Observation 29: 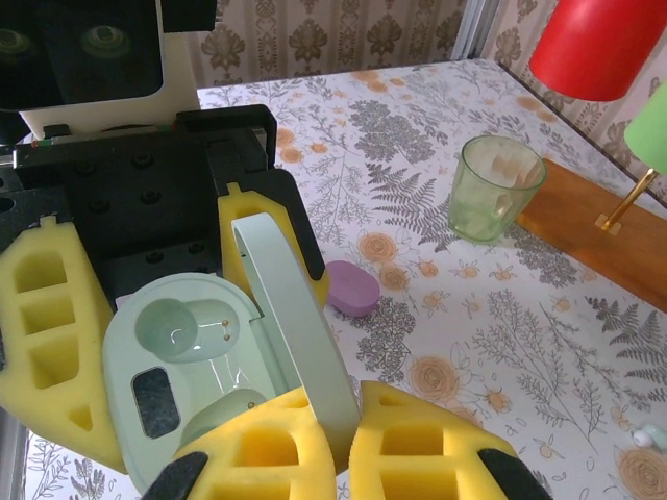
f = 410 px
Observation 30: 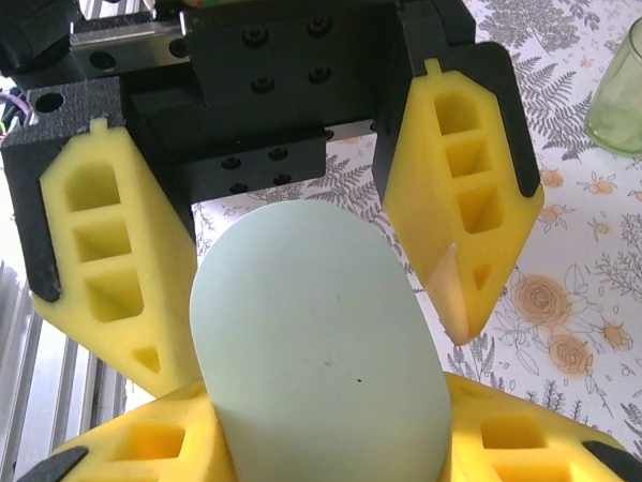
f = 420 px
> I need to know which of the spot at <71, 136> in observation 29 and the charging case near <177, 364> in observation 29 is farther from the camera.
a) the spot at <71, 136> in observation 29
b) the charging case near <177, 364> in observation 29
a
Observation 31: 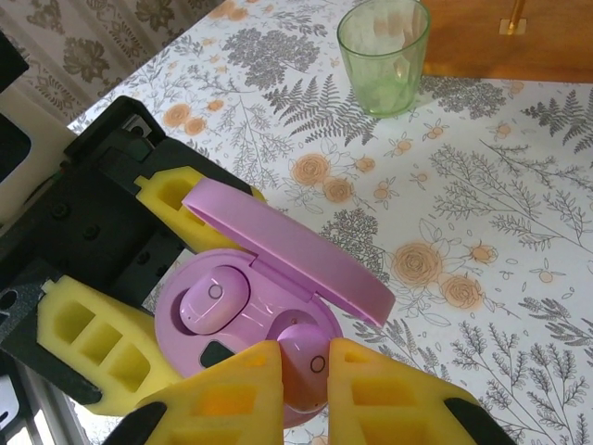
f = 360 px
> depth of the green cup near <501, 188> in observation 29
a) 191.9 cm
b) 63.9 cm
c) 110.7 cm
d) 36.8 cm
d
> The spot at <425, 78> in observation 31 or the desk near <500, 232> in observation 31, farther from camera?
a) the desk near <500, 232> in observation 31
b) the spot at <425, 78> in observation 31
b
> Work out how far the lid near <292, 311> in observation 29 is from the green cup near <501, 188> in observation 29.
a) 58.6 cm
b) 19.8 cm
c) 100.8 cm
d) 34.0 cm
d
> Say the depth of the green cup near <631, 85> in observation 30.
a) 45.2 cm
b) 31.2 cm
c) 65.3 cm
b
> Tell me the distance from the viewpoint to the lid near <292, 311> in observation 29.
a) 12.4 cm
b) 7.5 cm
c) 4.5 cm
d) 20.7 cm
b
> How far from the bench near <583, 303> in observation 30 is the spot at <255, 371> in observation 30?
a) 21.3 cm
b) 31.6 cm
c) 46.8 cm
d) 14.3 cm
b
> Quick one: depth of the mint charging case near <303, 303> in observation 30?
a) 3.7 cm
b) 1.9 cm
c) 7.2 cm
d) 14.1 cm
c
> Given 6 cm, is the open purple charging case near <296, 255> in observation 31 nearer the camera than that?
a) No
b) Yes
a
